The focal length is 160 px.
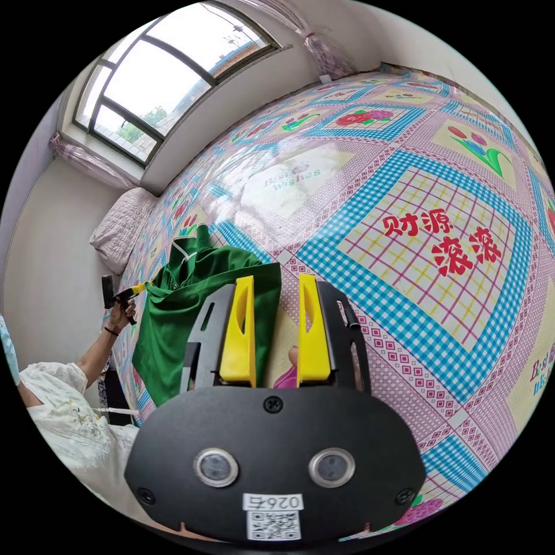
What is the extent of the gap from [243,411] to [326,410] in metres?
0.03

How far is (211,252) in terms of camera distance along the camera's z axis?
1.083ft

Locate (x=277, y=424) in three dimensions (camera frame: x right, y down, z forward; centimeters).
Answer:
(0.0, 4.5, 3.9)

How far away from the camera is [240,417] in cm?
4.1

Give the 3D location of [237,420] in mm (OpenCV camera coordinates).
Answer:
(-13, 44, 40)

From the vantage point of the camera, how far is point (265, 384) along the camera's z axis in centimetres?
19.3

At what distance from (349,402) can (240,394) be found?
0.04 meters

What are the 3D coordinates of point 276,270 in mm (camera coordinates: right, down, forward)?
(-4, -16, 220)

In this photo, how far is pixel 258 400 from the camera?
46mm

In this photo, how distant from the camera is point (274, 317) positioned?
22.2 centimetres

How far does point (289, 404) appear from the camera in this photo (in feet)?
0.15

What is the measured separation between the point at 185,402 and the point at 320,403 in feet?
0.15

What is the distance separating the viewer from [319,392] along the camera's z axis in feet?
0.16

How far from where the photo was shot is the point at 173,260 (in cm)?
45.5

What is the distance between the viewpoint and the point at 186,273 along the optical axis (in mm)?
411
